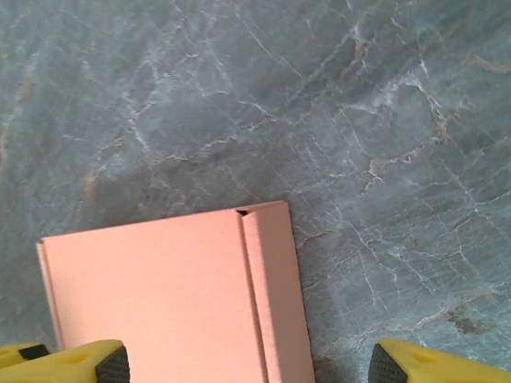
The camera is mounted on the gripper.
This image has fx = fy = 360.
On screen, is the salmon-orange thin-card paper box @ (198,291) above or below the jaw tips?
In the image, the salmon-orange thin-card paper box @ (198,291) is above the jaw tips.
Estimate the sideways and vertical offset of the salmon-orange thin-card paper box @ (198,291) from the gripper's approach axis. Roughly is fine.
It's 1 in to the left and 1 in down.
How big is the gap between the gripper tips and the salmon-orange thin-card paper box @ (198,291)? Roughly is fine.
Around 3 in, I'd say.
